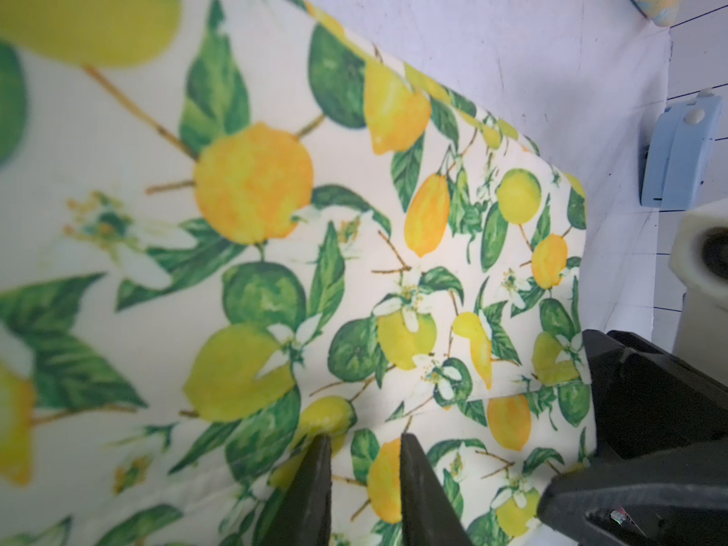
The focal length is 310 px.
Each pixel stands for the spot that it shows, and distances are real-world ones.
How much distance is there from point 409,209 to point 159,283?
0.068m

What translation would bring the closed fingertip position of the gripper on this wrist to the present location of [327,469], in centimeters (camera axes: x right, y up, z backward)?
(-0.7, 0.2, 1.3)

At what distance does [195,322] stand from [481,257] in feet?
0.323

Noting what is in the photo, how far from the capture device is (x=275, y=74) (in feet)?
0.214

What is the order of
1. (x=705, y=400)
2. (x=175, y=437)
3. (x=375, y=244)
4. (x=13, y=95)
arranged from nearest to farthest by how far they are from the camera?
1. (x=13, y=95)
2. (x=175, y=437)
3. (x=375, y=244)
4. (x=705, y=400)

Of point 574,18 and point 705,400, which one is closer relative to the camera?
point 705,400

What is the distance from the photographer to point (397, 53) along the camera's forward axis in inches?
3.87

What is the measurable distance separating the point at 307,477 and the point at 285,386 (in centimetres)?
2.1

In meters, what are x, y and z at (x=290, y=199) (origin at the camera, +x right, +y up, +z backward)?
(-0.018, 0.017, -0.074)

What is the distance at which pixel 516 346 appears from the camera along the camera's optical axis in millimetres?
140

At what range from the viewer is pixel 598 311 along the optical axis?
0.267 meters

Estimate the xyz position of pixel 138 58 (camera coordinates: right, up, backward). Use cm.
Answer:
(-3.9, 3.5, -5.3)

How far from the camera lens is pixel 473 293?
12.0 centimetres

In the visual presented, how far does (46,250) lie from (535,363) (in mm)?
170

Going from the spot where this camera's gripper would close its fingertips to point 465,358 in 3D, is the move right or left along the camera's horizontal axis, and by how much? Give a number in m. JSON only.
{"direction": "right", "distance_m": 0.043}

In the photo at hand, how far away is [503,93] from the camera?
0.464 ft

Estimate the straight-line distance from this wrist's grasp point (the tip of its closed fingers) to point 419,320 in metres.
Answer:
0.044

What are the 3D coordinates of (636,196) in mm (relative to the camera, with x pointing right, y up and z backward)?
(260, 69, -300)

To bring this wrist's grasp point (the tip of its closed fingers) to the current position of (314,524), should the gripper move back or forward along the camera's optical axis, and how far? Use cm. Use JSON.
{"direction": "back", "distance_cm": 2.8}

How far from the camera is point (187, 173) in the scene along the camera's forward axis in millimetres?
59

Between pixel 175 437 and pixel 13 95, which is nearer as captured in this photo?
pixel 13 95

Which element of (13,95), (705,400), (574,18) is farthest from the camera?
(574,18)

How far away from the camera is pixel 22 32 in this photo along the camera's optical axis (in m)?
0.046

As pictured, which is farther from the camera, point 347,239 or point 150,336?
point 347,239

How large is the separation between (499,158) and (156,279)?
11.4 centimetres

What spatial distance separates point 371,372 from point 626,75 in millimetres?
307

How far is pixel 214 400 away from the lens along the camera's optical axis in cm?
7.3
